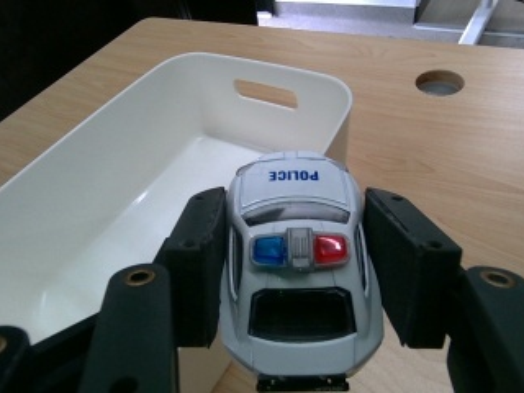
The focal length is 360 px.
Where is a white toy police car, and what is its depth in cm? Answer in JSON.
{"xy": [300, 307], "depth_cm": 8.5}
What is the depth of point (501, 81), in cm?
37.3
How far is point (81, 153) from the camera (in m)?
0.301
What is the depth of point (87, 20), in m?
1.213
